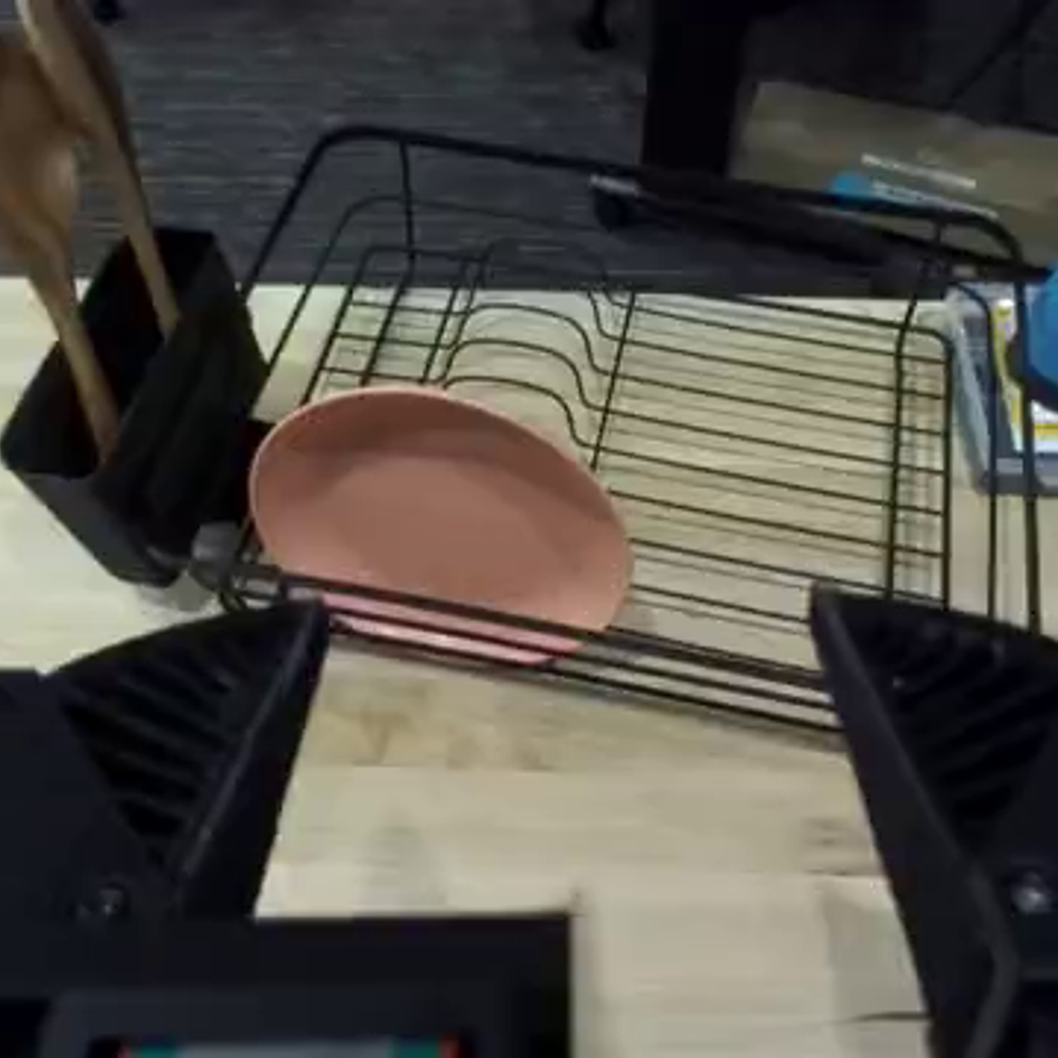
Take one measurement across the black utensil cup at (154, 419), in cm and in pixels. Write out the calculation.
Real size: about 14.5 cm
Edge pixels: (80, 540), (234, 290)
Apparent size = sqrt((234 - 80)^2 + (540 - 290)^2) = 294 px
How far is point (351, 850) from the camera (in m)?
0.496
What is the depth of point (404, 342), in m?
0.657
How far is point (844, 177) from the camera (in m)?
1.872
